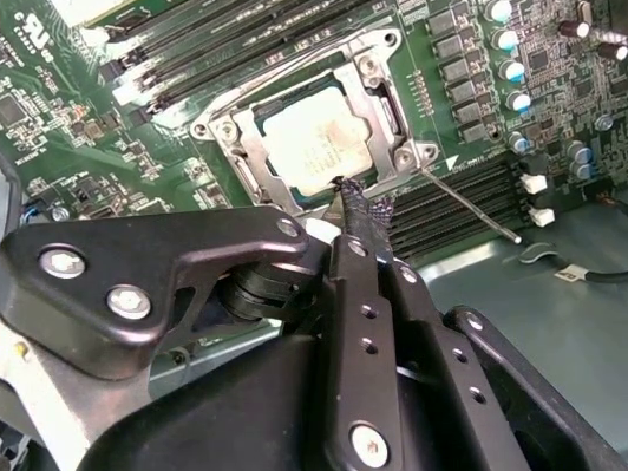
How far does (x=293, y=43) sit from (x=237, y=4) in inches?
1.05

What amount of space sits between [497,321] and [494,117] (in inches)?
3.74

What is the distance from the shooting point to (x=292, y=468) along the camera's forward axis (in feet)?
0.207

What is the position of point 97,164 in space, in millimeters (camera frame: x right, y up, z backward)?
(-104, 34, -227)

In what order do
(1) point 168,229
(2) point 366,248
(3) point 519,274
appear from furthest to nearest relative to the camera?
(3) point 519,274 > (2) point 366,248 > (1) point 168,229

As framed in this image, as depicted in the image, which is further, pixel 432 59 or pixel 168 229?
pixel 432 59

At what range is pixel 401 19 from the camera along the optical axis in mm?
198

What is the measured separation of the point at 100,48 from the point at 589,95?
21.9 cm

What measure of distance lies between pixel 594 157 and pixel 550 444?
186 mm

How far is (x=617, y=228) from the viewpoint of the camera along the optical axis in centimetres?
22.2

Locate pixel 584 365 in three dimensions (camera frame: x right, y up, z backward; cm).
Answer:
(10.5, -5.0, -17.8)

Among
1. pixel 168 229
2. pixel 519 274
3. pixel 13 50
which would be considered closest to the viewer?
pixel 168 229

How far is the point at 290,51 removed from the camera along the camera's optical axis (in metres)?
0.201

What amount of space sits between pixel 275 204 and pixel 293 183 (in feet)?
0.048

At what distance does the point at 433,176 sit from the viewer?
22.2 cm

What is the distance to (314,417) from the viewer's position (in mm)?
70

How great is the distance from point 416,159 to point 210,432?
186 millimetres

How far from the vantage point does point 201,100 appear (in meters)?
0.212

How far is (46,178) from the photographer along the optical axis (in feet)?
0.753

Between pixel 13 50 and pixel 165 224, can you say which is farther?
pixel 13 50

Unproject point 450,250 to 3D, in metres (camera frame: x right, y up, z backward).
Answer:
(0.074, -0.008, -0.255)

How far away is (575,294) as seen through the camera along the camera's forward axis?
0.677ft

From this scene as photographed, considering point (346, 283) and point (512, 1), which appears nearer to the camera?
point (346, 283)
